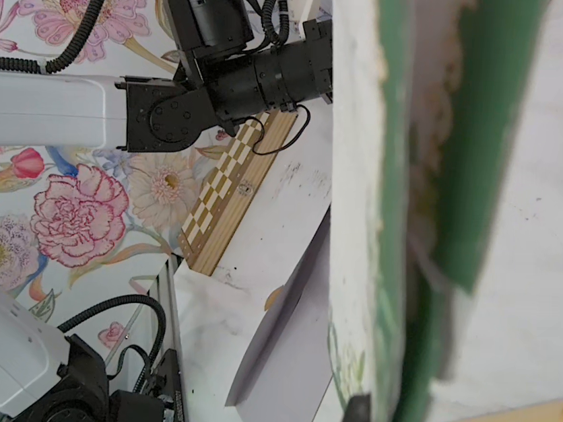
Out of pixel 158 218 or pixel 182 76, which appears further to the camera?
pixel 158 218

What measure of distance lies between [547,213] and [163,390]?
0.502 metres

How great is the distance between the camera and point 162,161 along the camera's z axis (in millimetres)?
794

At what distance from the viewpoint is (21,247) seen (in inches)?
31.40

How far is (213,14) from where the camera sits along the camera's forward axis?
387mm

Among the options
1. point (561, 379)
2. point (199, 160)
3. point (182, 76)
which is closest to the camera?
point (561, 379)

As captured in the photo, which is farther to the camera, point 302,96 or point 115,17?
point 115,17

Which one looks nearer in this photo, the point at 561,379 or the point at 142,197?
the point at 561,379

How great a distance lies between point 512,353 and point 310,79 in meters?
0.275

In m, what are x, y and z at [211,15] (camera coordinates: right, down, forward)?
(-0.056, -0.154, 0.387)

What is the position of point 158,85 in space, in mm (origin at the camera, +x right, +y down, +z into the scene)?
(-99, -100, 401)

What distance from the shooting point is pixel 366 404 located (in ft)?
0.280

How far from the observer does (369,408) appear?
0.274ft

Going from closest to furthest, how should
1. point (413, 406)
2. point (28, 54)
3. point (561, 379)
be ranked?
1. point (413, 406)
2. point (561, 379)
3. point (28, 54)

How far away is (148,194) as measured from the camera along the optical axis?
81.1 centimetres

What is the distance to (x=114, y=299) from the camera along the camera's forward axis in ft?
2.800

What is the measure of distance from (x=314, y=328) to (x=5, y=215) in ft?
1.868

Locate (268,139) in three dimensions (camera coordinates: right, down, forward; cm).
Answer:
(-1.4, -9.5, 64.0)

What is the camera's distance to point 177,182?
0.815 meters

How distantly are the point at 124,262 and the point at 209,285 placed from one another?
256 millimetres

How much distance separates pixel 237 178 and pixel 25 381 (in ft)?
1.026

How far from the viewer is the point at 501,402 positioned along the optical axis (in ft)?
0.793
